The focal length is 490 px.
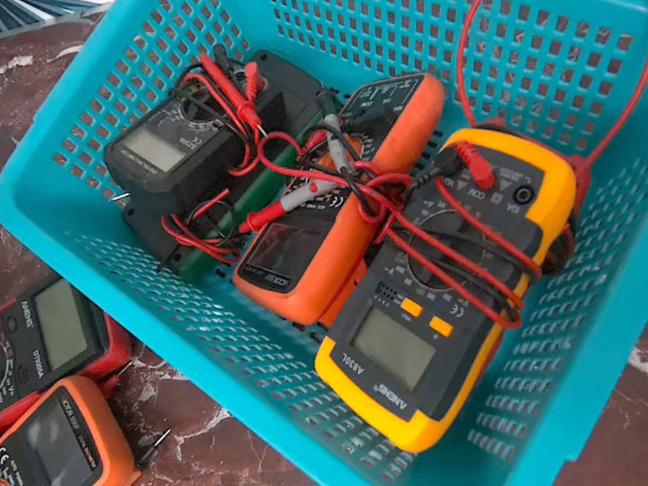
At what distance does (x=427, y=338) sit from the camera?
22.1 cm

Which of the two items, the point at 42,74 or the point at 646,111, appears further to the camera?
the point at 42,74

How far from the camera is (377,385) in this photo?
0.741 ft

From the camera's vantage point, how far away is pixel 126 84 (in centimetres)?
35.6

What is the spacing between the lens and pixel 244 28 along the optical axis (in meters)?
0.413

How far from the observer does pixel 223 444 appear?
0.327 metres

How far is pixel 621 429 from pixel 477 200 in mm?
158

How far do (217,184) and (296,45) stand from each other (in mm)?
146

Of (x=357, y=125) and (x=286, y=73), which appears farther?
(x=286, y=73)

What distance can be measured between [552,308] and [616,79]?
120 mm

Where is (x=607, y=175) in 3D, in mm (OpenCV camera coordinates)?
(169, -37, 296)

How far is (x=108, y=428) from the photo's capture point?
31.4 cm

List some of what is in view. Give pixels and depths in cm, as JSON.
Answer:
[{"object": "red-edged multimeter", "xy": [28, 342], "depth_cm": 35.8}, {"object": "yellow multimeter", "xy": [426, 334], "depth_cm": 22.2}, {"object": "orange multimeter", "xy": [65, 453], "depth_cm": 30.7}, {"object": "teal basket", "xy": [162, 48], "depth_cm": 36.8}]

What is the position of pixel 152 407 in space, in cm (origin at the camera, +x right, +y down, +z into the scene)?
(-12.6, 11.4, 35.0)

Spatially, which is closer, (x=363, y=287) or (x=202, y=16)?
(x=363, y=287)

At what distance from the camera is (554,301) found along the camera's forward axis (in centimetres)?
26.8

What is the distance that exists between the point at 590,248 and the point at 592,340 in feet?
0.267

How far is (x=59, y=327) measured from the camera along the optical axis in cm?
35.7
